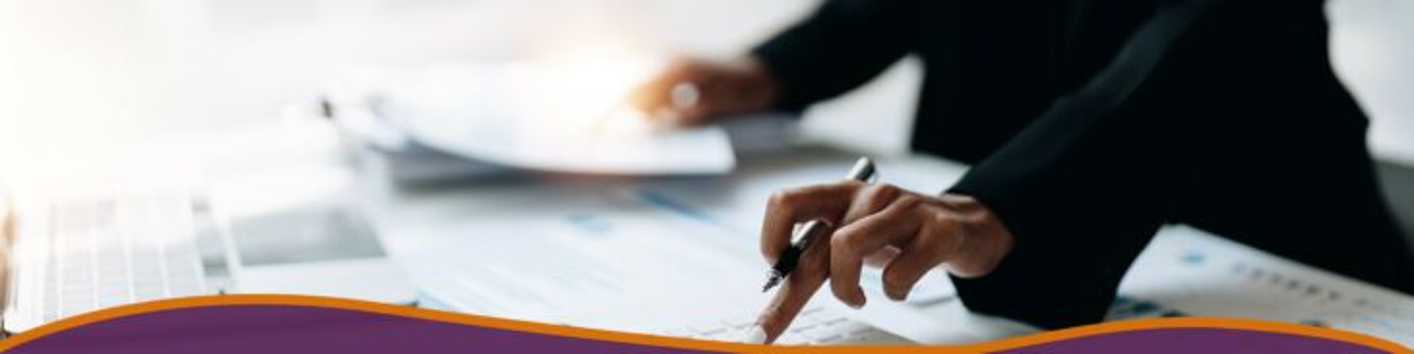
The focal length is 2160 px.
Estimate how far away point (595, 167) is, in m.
1.82
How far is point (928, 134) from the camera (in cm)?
202.6
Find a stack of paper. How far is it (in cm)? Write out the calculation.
Pixel: (518, 120)
Endpoints: (328, 97), (731, 147)
Span in the image = sqrt((731 - 328)^2 + (147 - 97)^2) = 406 px
Actual span: about 36.2 cm
Distance = focal length * actual span / span in the image = 2160 * 36.2 / 406 = 192.6 cm
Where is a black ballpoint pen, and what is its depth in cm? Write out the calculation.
Pixel: (810, 233)
Endpoints: (762, 291), (870, 161)
Span in the image = sqrt((870 - 762)^2 + (291 - 161)^2) = 169 px
Actual span: about 11.0 cm
Distance = focal length * actual span / span in the image = 2160 * 11.0 / 169 = 140.6 cm
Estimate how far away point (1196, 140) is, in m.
1.50
